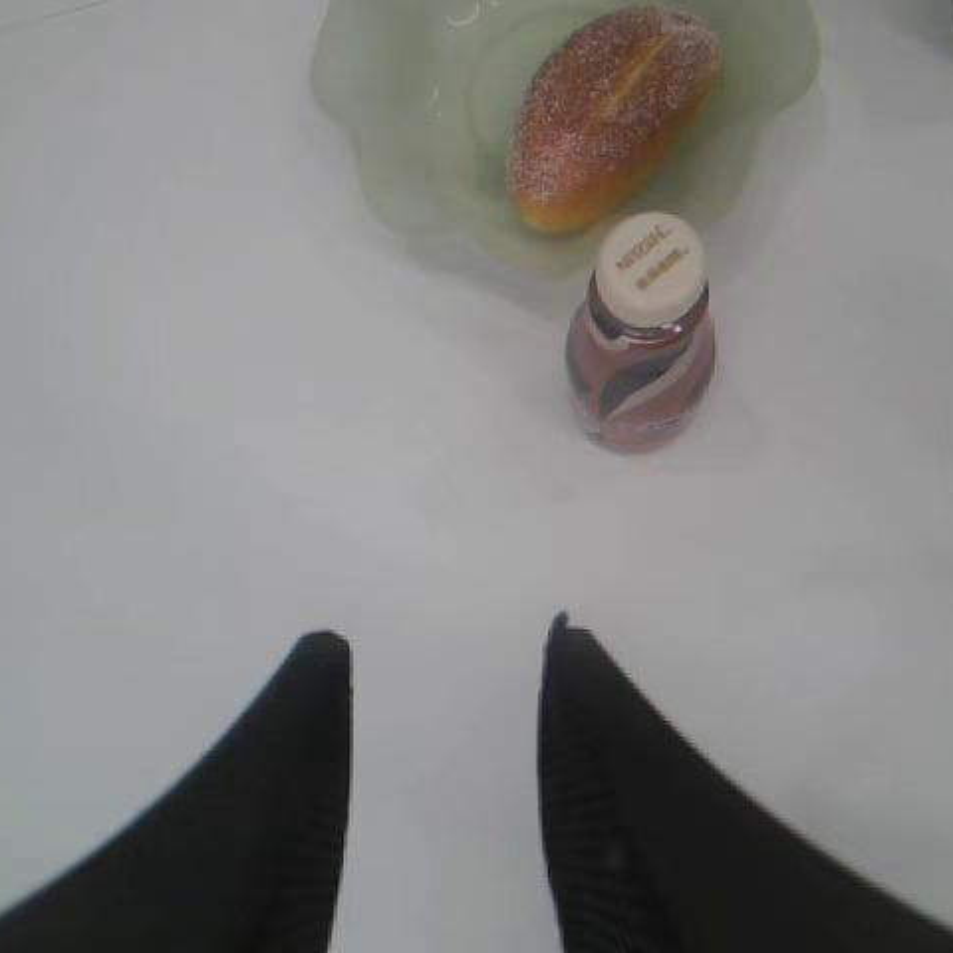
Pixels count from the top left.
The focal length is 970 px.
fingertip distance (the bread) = 0.345 meters.
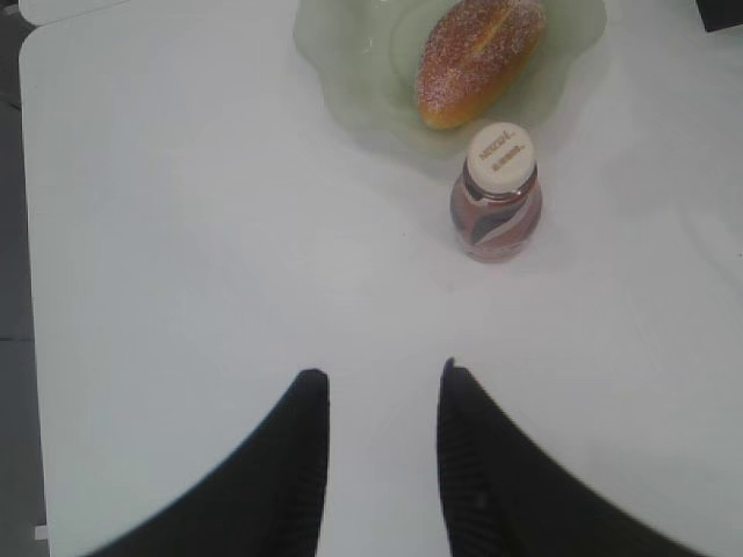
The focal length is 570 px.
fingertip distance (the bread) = 0.330 meters.
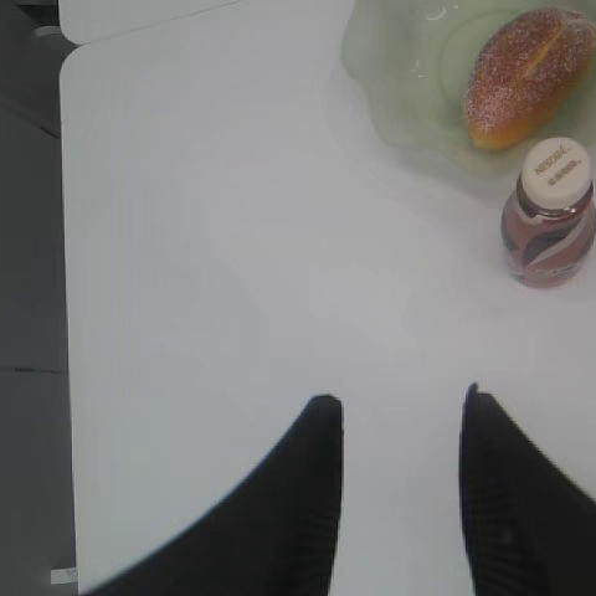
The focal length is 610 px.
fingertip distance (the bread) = 0.348 meters.
